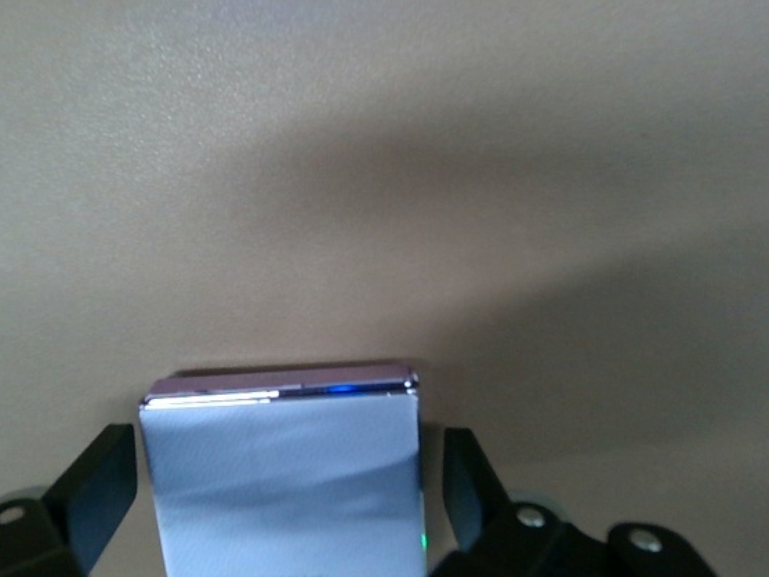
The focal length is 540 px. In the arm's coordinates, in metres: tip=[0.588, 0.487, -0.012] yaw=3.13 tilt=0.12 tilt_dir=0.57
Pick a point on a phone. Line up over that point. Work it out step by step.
Phone: pixel (286, 472)
Where the gripper would land: (295, 442)
Gap right in the picture ≈ 0.001 m
Gap up in the picture ≈ 0.004 m
Picture right, in the arm's axes = (cos(yaw), sin(yaw)) = (cos(3.13), sin(3.13)) = (-1.000, 0.012)
Picture up, in the arm's axes = (-sin(yaw), cos(yaw)) = (-0.012, -1.000)
Move = gap right × picture right + gap up × picture up = 0.001 × (-1.000, 0.012) + 0.004 × (-0.012, -1.000) = (-0.001, -0.004) m
New position = tip + move = (0.588, 0.487) + (-0.001, -0.004) = (0.587, 0.483) m
Length of the move = √((-0.001)² + (-0.004)²) = 0.004 m
Lined up already (within 0.02 m)? 0.004 < 0.02, so yes
